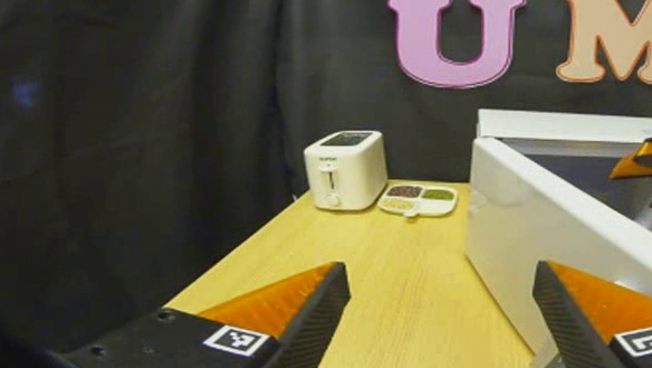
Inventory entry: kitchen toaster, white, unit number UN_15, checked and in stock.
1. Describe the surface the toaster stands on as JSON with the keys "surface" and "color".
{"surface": "wooden table", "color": "light yellow-brown"}
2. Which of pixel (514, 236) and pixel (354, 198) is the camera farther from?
Pixel (354, 198).
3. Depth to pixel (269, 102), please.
90.4 centimetres.
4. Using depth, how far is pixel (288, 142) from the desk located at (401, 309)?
64.2 centimetres.
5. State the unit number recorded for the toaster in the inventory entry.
Unit number UN_15
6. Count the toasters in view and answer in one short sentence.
There is one toaster.
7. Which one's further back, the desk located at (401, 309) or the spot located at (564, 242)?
The desk.
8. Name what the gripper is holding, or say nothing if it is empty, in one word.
Nothing
